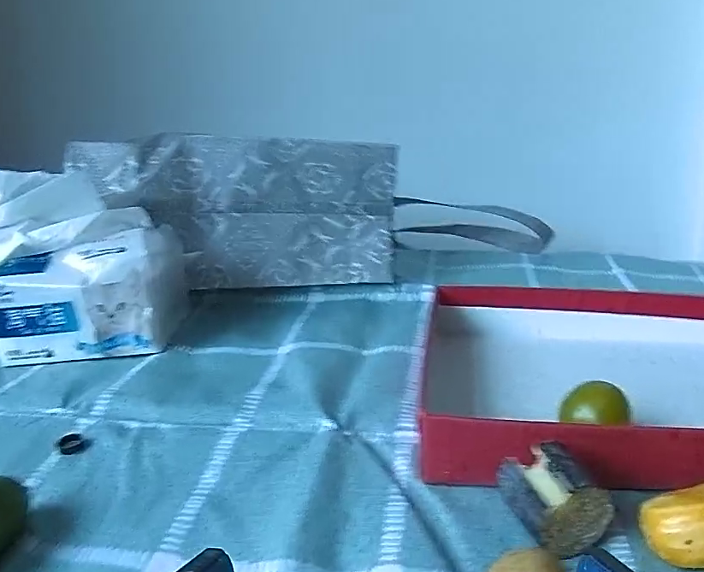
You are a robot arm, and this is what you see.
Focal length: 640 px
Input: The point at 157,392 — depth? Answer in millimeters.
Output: 366 millimeters
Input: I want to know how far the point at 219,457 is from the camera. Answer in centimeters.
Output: 29.6 centimeters
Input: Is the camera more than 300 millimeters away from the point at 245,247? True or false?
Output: true
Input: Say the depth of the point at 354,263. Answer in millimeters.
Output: 524 millimeters
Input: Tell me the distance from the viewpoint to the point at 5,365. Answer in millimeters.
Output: 423 millimeters
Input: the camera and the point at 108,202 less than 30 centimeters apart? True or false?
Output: false
